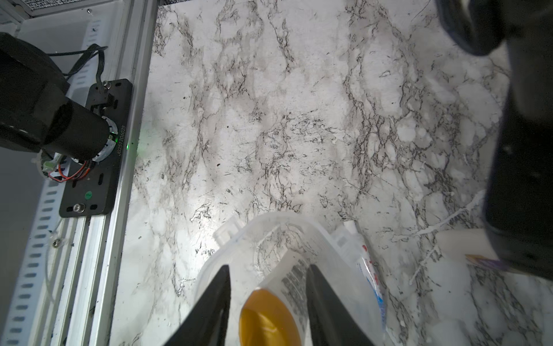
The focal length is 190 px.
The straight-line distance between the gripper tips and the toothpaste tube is 15.0 centimetres.
